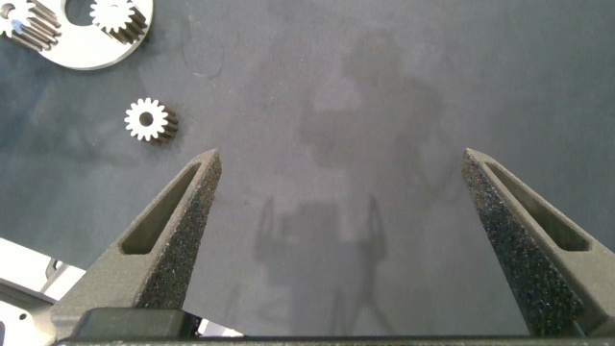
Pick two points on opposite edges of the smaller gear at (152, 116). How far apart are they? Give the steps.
Physical size ≈ 4.1 cm
Edges: (146, 140), (157, 100)
Size in the image = √((157 - 146)² + (140 - 100)²) = 41 px
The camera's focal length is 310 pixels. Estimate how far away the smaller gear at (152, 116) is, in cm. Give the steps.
Distance = focal length × physical size / size in the image = 310 × 4.1 / 41 = 31.0 cm
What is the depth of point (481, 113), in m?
0.325
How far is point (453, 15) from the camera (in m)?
0.332
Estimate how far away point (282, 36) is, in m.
0.330
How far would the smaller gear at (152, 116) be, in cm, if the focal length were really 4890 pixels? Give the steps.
Distance = focal length × physical size / size in the image = 4890 × 4.1 / 41 = 489.0 cm
